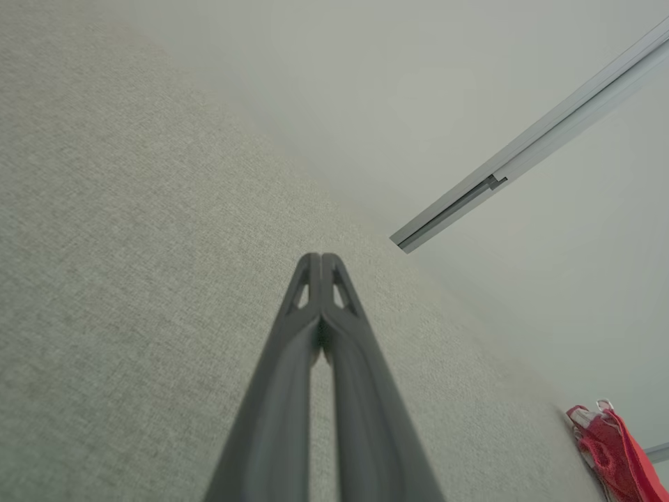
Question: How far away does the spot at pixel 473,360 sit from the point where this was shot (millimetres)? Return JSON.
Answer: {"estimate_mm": 396}

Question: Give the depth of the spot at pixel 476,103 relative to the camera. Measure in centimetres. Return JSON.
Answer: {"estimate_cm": 62.2}

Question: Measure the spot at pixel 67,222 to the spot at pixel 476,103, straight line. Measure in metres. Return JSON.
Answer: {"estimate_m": 0.658}

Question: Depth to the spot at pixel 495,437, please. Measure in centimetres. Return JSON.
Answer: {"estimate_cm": 32.2}

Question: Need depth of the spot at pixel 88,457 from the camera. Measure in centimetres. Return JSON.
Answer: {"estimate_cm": 12.3}

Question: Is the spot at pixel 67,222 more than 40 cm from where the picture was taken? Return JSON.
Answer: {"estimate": false}

